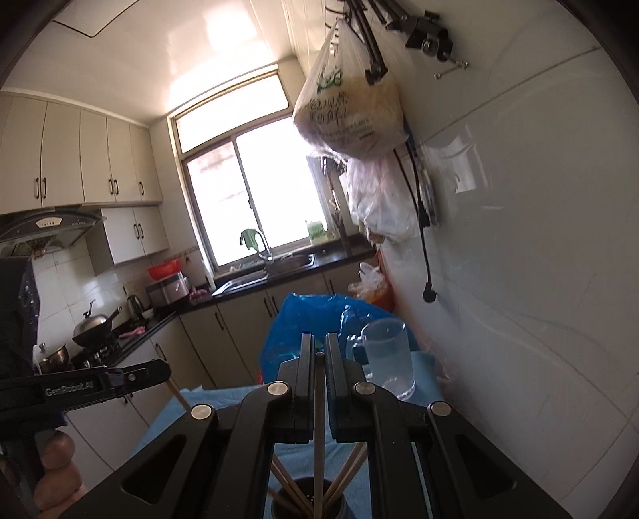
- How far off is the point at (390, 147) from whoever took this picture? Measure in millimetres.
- 432 mm
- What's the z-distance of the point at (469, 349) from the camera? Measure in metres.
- 0.446 m
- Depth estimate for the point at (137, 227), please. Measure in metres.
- 1.605 m
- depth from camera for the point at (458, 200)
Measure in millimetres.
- 353 mm
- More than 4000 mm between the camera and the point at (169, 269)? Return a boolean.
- false
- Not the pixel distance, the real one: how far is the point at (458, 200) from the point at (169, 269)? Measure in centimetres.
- 209.5 cm
